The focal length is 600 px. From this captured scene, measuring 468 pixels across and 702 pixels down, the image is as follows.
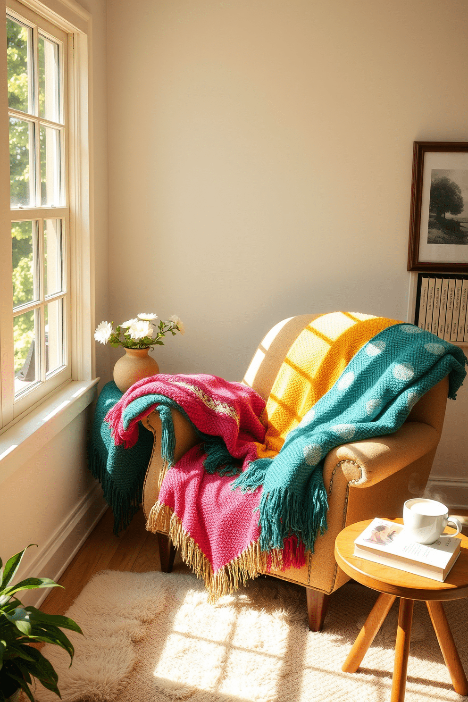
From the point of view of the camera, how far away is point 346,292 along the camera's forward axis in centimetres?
291

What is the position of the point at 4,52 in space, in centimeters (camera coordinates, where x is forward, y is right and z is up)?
(178, -68, 88)

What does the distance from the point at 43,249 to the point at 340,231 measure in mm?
1377

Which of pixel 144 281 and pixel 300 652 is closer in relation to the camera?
pixel 300 652

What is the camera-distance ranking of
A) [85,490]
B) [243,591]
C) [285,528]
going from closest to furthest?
[285,528] < [243,591] < [85,490]

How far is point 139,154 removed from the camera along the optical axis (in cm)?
287

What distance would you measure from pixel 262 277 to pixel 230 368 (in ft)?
1.58

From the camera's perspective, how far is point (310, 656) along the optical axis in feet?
6.16

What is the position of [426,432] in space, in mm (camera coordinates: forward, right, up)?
(2043, 652, -278)

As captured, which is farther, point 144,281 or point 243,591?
point 144,281

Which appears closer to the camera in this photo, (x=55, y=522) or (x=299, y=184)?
(x=55, y=522)

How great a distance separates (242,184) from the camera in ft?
9.37

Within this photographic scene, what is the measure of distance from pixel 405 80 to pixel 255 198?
852 millimetres

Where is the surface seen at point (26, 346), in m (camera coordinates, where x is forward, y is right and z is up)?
(2.16, -0.74, 0.02)

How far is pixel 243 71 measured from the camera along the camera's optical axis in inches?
109

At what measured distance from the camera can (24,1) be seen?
197cm

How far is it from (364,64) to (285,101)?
39cm

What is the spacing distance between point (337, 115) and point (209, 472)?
173 centimetres

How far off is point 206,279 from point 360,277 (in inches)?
29.2

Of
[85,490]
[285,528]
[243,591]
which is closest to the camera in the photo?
[285,528]

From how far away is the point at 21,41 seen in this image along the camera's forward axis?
2.02m

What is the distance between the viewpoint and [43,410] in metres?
2.18

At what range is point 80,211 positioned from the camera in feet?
8.38
